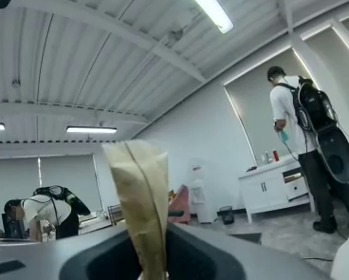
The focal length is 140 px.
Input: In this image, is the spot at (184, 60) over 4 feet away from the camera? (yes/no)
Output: Yes.
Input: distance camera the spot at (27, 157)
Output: I'd estimate 9.6 feet.
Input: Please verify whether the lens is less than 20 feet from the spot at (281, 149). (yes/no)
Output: Yes.
